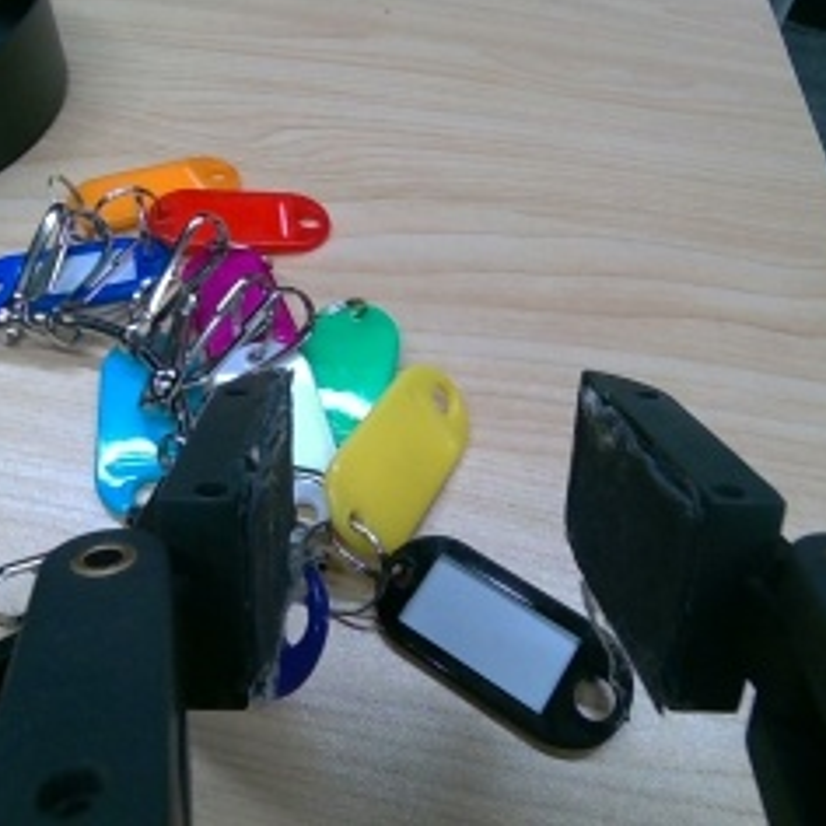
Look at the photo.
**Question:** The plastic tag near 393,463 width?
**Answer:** 2.0 cm

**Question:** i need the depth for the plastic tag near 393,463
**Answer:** 14.6 cm

